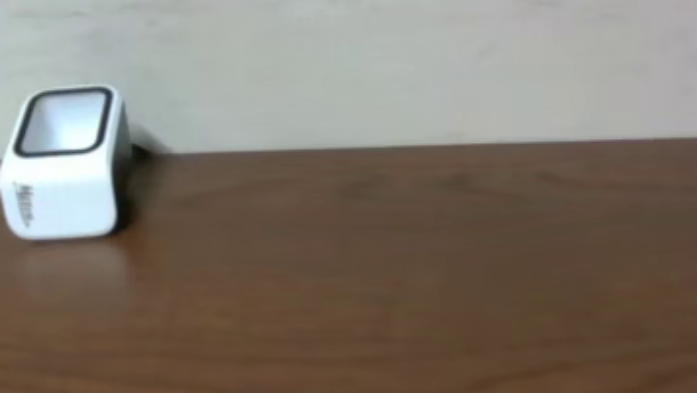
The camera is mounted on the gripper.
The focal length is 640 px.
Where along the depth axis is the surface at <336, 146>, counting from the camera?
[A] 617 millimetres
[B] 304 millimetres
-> [A] 617 millimetres
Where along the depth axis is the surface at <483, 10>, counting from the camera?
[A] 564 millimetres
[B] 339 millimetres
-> [A] 564 millimetres
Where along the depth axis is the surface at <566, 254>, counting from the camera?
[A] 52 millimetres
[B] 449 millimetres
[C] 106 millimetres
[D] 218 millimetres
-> [B] 449 millimetres
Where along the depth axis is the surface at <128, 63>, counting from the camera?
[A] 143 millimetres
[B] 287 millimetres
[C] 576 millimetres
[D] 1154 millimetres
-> [C] 576 millimetres
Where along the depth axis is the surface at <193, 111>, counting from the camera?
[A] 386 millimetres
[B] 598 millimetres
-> [B] 598 millimetres
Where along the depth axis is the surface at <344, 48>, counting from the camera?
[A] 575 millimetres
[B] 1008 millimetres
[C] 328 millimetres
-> [A] 575 millimetres
